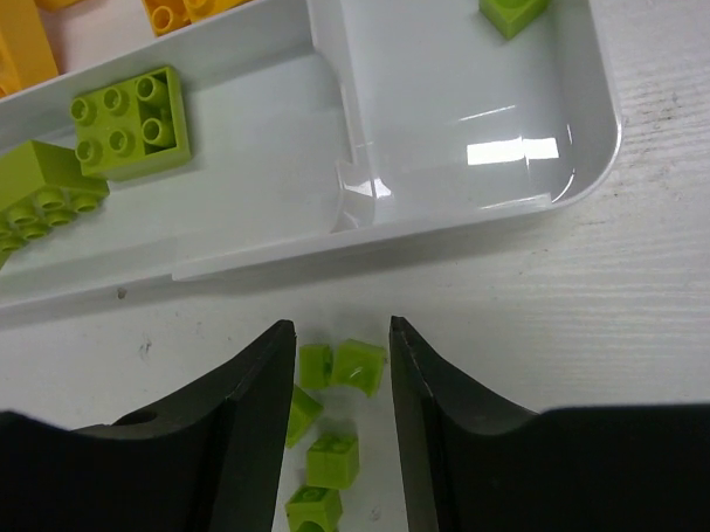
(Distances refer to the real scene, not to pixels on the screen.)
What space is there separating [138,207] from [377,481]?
151mm

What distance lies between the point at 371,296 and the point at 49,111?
15.3cm

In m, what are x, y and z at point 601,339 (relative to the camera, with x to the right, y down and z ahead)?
(0.082, 0.025, 0.152)

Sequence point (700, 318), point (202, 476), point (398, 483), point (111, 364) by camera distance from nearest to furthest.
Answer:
point (202, 476)
point (700, 318)
point (398, 483)
point (111, 364)

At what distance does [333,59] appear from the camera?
15.3 centimetres

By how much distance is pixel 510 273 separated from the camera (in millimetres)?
160

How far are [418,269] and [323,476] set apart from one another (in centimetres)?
8.3

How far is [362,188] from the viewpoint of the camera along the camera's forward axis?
0.559 feet

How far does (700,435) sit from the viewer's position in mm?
32

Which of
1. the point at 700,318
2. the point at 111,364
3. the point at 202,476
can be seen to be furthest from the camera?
the point at 111,364

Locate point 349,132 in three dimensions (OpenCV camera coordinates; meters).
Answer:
(-0.002, -0.048, 0.167)

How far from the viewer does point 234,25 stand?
0.506 ft

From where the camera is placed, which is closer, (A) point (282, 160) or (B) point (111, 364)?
(A) point (282, 160)

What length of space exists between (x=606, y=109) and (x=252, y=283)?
0.14 metres

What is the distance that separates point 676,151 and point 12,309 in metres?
0.29

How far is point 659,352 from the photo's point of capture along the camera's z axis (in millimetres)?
148

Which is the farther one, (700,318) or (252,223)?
(252,223)

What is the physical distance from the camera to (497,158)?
0.16 m

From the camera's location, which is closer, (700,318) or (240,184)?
(700,318)

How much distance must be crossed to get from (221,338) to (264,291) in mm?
29

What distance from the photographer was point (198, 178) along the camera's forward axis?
0.19 meters

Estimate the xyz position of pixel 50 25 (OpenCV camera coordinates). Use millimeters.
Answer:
(-137, -109, 208)

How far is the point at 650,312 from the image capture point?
0.485 ft
